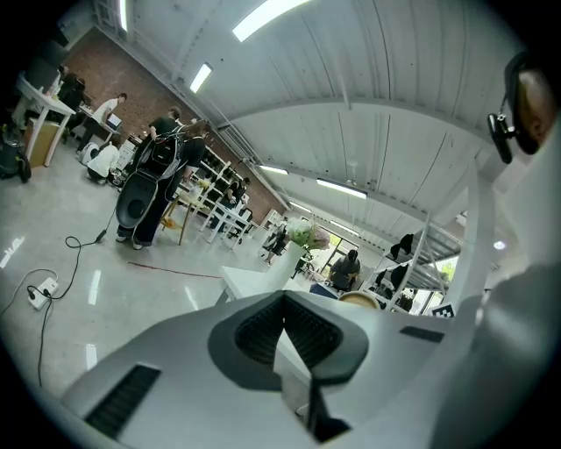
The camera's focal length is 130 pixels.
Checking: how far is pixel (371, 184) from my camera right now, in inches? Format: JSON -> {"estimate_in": 93.6}
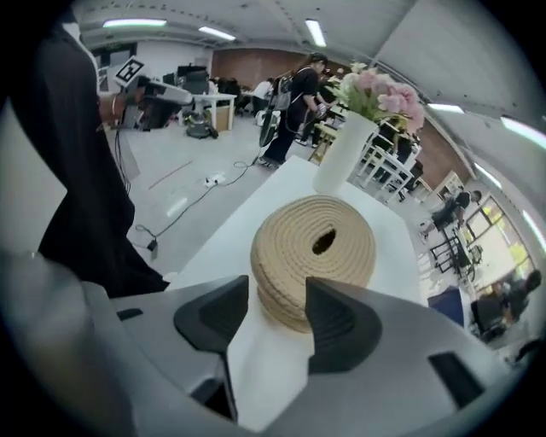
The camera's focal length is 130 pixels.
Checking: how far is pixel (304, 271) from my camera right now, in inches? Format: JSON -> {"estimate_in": 5.4}
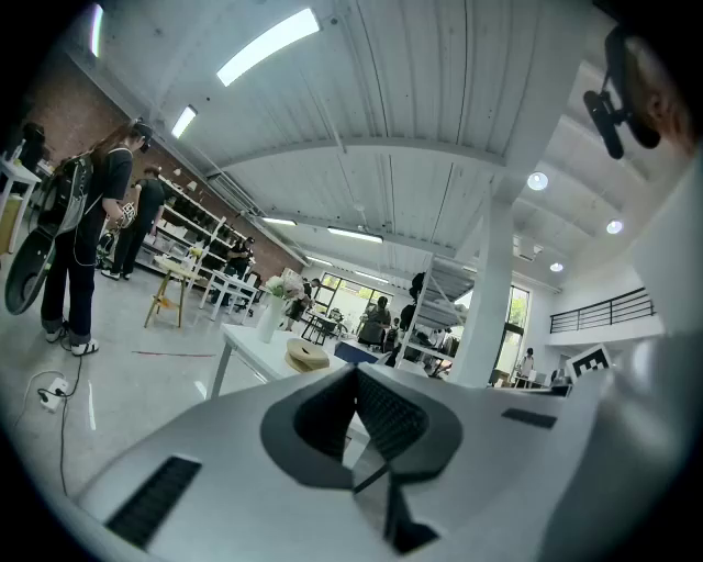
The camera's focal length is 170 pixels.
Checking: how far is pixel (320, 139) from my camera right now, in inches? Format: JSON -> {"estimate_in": 68.1}
